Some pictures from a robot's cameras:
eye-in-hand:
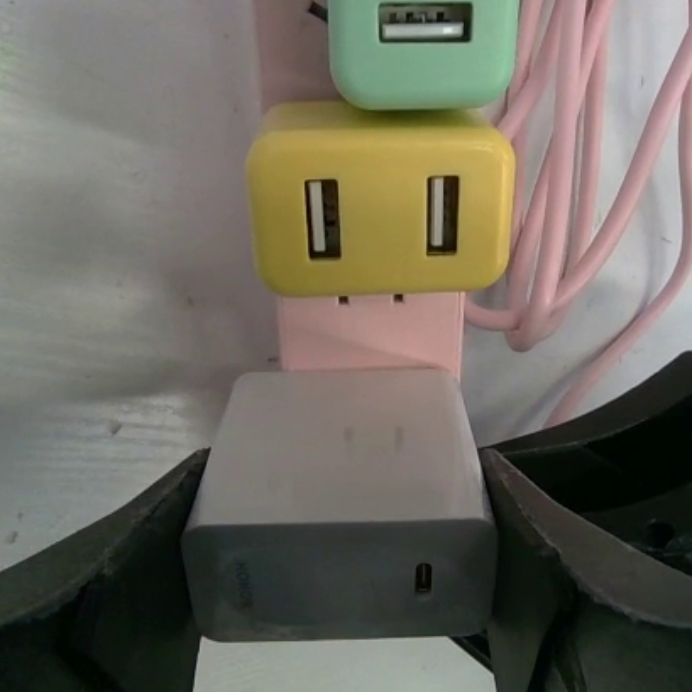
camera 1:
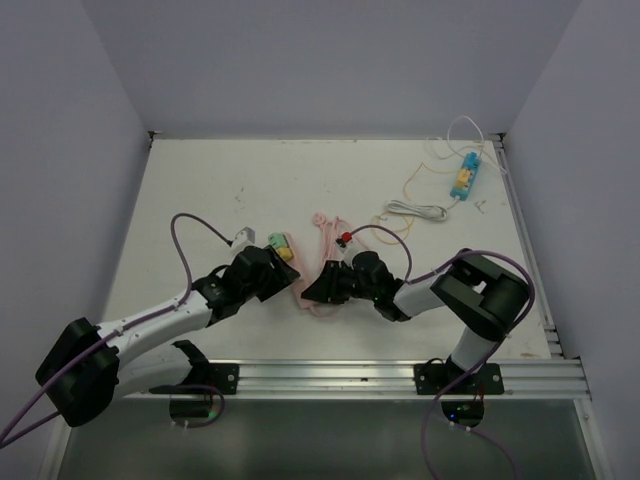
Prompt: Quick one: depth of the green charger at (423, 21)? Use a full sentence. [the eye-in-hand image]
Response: Seen from the camera, the green charger at (423, 21) lies at a depth of 10.2 cm.

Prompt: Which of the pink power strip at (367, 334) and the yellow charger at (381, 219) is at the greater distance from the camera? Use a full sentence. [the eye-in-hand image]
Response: Between the pink power strip at (367, 334) and the yellow charger at (381, 219), the object deeper in the scene is the pink power strip.

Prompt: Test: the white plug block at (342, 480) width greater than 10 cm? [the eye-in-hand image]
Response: No.

